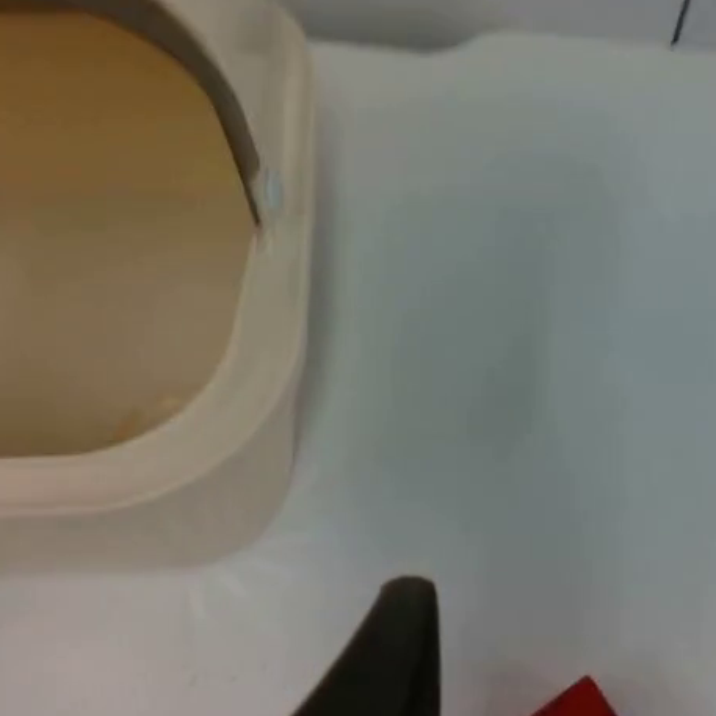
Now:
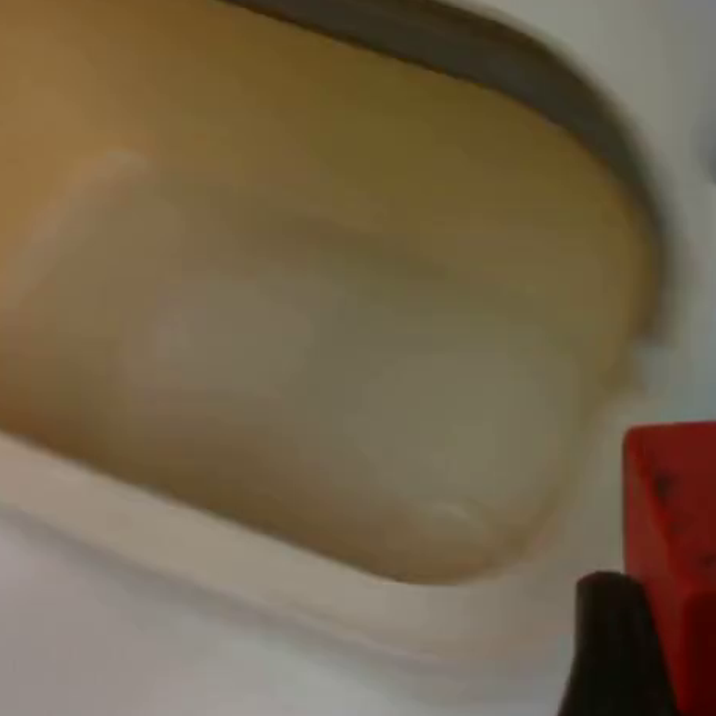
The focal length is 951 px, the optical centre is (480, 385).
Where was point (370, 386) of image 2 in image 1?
[105, 323]
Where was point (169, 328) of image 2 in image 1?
out of view
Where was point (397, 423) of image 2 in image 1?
[143, 348]
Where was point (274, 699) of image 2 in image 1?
[113, 619]
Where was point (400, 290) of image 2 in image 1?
[103, 228]
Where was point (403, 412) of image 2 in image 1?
[145, 336]
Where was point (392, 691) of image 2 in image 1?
[218, 572]
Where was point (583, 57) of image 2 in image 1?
out of view
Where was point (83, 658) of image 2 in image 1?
out of view
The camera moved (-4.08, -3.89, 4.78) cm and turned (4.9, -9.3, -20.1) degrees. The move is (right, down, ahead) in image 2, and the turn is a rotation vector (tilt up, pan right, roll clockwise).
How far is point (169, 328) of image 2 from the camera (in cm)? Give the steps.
Match in image 1: out of view, so can't triangulate
Estimated depth ≈ 47.4 cm
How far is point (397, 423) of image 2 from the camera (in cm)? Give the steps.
Match in image 1: (143, 348)
Lens distortion: small
With the camera's turn undone = (143, 348) rotated by (-4.9, 9.3, 20.1) degrees = (324, 345)
Shift in y = 345 - 423 = -78 px
Pixels from centre = 345 - 385 = -40 px
Depth = (focal length × move down - pixels from centre × move ahead) / shift = (951 × (-3.89) - (-40) × 4.78) / (-78) = (-3699.39 - (-191.2)) / (-78) = -3508.19 / (-78) = 45.0 cm
